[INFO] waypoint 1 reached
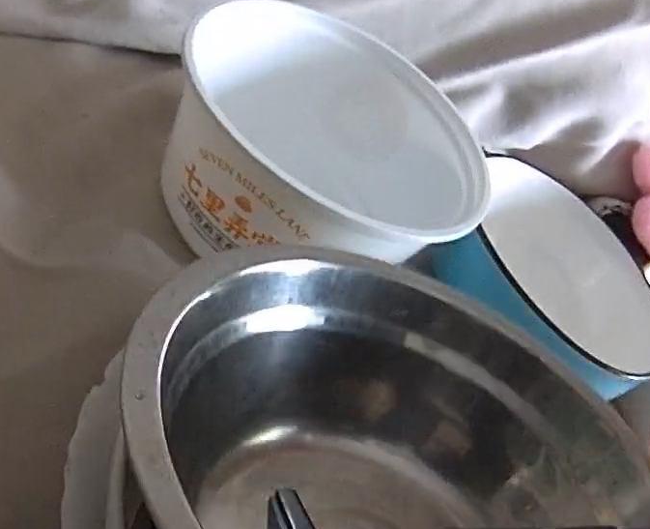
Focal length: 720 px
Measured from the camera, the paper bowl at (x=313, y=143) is 345 mm away.
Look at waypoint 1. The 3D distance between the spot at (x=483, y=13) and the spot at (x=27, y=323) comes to 398 mm.
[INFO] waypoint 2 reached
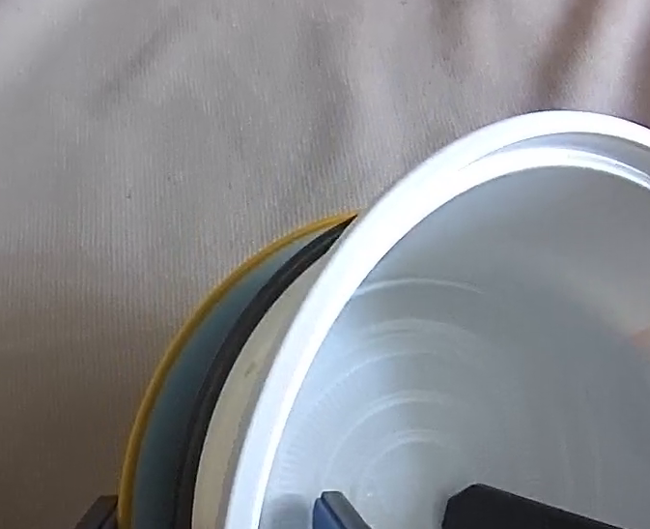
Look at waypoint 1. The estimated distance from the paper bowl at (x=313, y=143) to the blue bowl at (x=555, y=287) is 159 mm.
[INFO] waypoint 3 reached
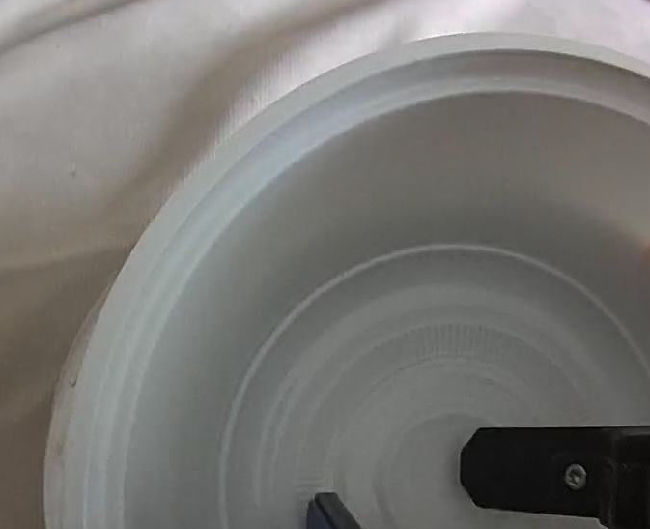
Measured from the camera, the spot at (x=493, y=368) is 160 mm away.
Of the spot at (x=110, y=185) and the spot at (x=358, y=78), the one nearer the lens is the spot at (x=358, y=78).
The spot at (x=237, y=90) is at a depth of 315 mm.
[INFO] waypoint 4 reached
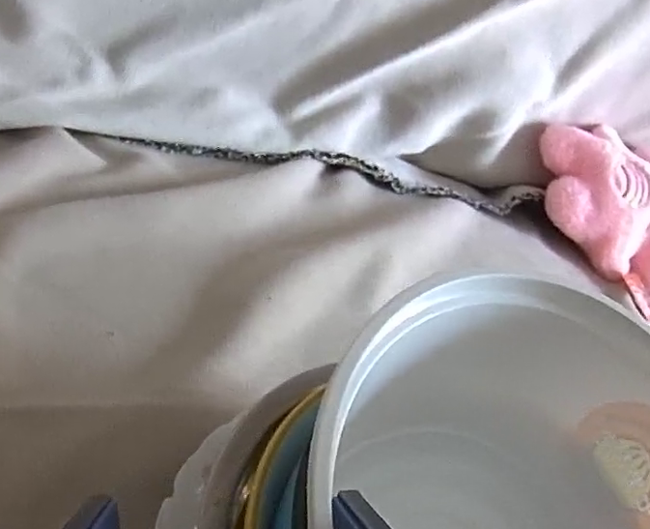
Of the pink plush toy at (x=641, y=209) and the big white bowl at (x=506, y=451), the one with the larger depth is the pink plush toy.
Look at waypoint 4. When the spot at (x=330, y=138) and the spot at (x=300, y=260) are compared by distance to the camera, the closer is the spot at (x=300, y=260).
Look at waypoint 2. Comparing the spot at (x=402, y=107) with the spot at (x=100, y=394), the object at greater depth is the spot at (x=402, y=107).
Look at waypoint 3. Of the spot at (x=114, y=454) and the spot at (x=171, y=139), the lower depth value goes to the spot at (x=114, y=454).
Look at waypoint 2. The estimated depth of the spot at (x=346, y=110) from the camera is 276 mm.
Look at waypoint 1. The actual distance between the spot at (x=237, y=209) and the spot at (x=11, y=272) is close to 90 mm.
